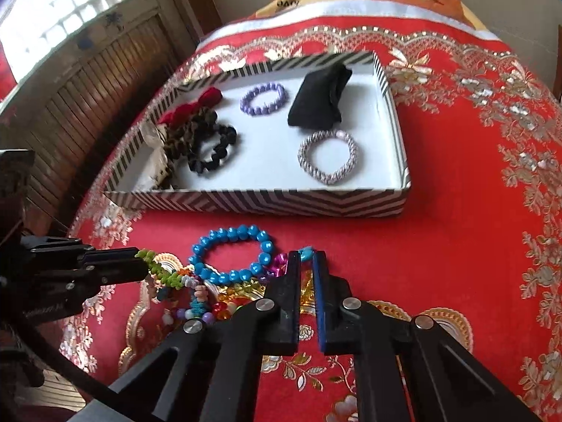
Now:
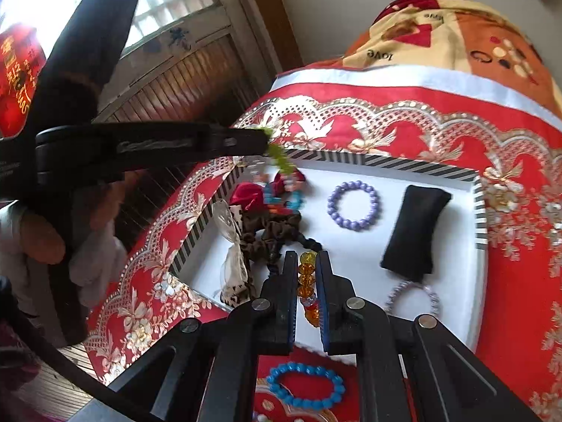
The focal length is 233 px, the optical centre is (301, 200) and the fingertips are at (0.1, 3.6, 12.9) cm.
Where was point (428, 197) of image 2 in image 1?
[325, 70]
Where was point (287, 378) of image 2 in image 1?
[210, 252]
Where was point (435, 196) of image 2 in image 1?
[331, 68]
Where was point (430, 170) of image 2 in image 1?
[329, 61]
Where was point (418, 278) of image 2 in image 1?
[328, 127]
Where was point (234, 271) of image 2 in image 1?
[157, 166]
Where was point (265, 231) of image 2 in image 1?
[186, 134]
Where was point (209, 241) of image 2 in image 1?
[142, 165]
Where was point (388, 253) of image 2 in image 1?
[293, 113]
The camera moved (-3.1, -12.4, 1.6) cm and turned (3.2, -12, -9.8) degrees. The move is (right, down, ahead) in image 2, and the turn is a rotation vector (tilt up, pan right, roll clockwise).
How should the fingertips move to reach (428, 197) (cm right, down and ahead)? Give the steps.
In image 1: (325, 70)
Lens distortion: too large to triangulate
Estimated depth ~ 21.6 cm
Right of the camera ~ 13.2 cm
Down from the camera ~ -0.3 cm
Offset = (right, down, depth) - fingertips = (13.2, -0.3, 21.6) - (0.1, 3.6, 12.9) = (13.1, -3.9, 8.7) cm
Between the fingers? no
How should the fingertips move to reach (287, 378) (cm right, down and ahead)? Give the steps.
In image 1: (210, 252)
Lens distortion: too large to triangulate
Estimated depth ~ 17.3 cm
Right of the camera ~ -1.3 cm
Down from the camera ~ 16.9 cm
Offset = (right, down, depth) - fingertips = (-1.3, 16.9, 17.3) - (0.1, 3.6, 12.9) = (-1.4, 13.3, 4.4) cm
Between the fingers? no
